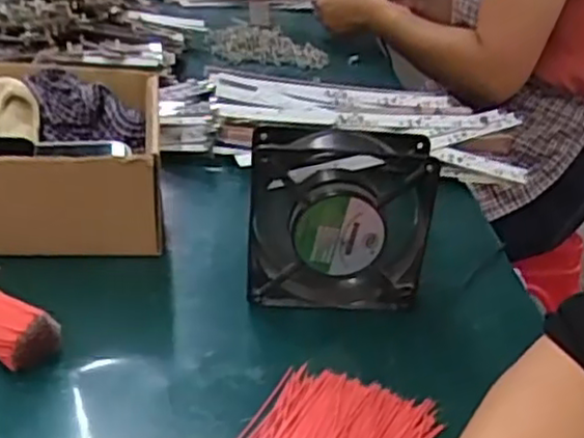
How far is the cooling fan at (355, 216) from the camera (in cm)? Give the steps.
Opposite edges: (248, 219), (432, 219)
Actual size ≈ 12.5 cm
Apparent size = 432 - 248 = 184 px
Focal length ≈ 730 px
Depth = focal length · actual size / apparent size = 730 · 12.5 / 184 = 49.6 cm
